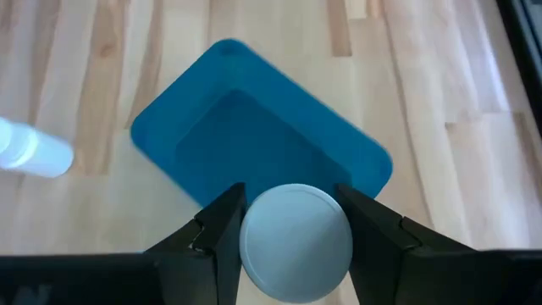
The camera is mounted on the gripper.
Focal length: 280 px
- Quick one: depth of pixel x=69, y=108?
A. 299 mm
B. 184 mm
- A
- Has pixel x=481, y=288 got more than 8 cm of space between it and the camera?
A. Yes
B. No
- B
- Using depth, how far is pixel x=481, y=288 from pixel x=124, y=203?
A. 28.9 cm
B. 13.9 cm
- A
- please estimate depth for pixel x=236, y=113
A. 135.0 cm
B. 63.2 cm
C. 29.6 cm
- C
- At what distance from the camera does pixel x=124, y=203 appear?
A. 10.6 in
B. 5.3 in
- A
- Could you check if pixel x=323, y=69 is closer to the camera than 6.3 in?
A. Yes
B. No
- B
